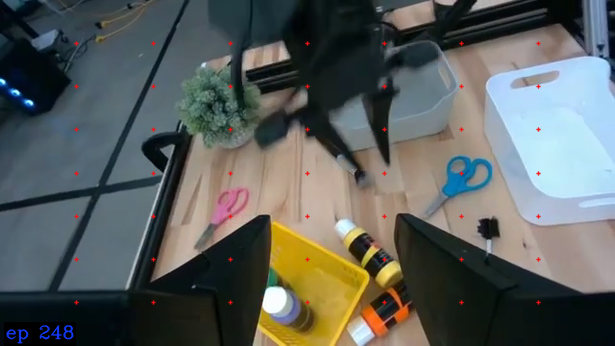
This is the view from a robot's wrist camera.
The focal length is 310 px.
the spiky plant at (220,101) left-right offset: left by 15.6 cm
